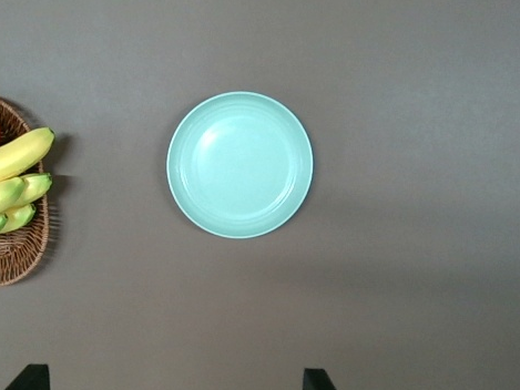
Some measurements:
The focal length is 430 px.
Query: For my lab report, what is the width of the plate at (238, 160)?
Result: approximately 20 cm
